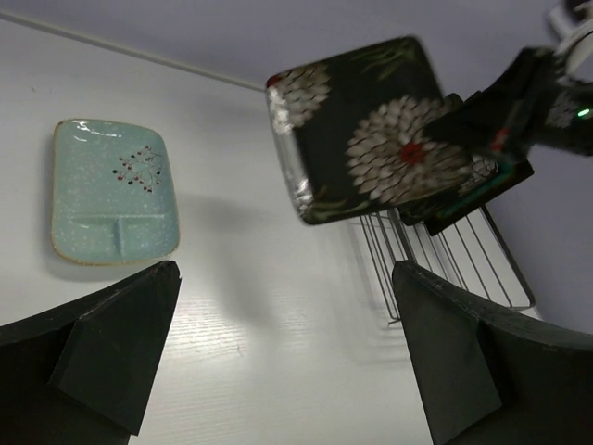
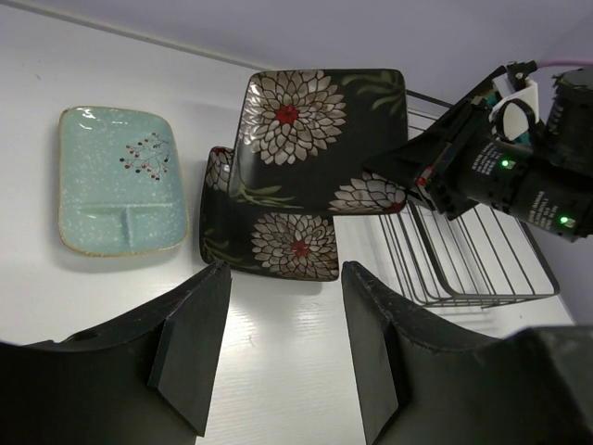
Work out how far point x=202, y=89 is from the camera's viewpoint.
about 59.7 centimeters

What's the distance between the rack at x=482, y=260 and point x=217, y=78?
about 58.8 centimeters

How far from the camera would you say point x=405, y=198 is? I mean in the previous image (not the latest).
about 39.6 centimeters

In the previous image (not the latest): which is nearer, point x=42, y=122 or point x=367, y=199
point x=367, y=199

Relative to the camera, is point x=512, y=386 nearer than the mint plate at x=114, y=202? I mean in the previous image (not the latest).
yes

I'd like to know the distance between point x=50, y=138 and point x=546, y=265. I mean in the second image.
about 93.0 centimeters

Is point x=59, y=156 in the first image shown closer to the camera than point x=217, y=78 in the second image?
yes

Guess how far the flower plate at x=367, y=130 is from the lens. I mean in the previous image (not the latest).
about 41.1 centimeters

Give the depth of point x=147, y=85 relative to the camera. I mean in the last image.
about 54.9 centimeters

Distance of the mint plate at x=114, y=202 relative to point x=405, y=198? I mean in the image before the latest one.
about 34.2 centimeters

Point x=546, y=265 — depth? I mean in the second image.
about 78.1 centimeters

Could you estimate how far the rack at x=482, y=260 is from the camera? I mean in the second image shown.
about 68.4 centimeters

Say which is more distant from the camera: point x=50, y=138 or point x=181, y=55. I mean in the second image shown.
point x=181, y=55

